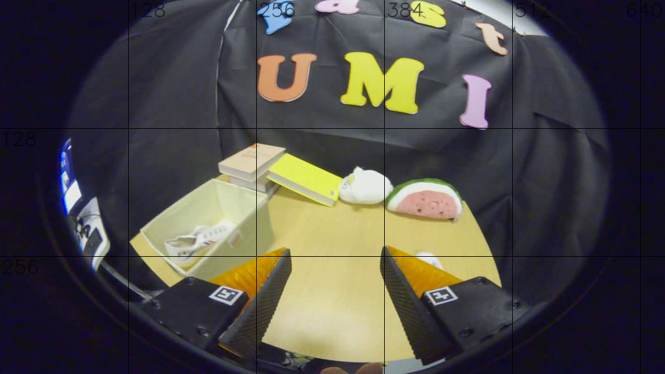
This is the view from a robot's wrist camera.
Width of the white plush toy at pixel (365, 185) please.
I'd estimate 7 inches.

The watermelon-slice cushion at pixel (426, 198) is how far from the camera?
23 inches.

